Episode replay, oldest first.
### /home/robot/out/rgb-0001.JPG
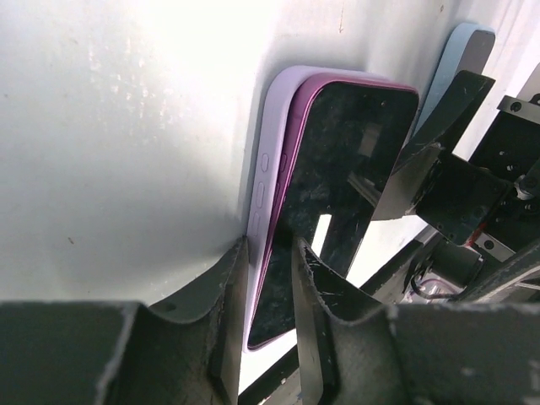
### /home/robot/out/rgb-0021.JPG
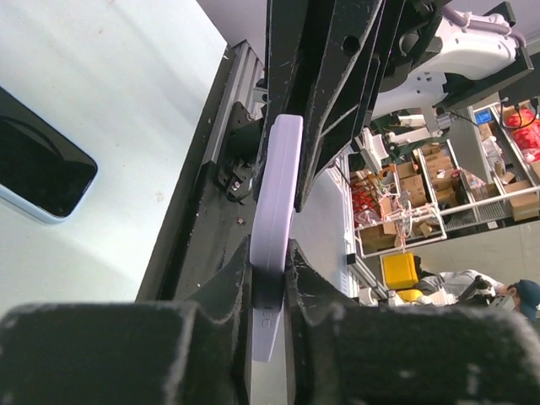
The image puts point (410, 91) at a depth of 17.9 inches.
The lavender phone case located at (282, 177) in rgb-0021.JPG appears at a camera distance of 4.9 inches.
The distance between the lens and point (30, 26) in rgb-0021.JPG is 12.2 inches.
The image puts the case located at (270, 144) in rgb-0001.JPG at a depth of 4.9 inches.
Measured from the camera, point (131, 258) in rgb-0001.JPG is 4.3 inches away.
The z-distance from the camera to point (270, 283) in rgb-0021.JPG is 4.7 inches.
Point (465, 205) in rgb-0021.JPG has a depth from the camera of 163.3 inches.
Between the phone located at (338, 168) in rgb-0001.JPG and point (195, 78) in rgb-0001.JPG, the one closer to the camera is point (195, 78) in rgb-0001.JPG.
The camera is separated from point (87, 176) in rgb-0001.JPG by 3.4 inches.
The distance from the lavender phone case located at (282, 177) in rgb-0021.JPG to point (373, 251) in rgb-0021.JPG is 171.5 inches.
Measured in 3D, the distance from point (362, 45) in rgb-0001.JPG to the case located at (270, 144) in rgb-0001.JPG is 2.9 inches.
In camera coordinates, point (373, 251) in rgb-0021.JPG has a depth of 166.9 inches.
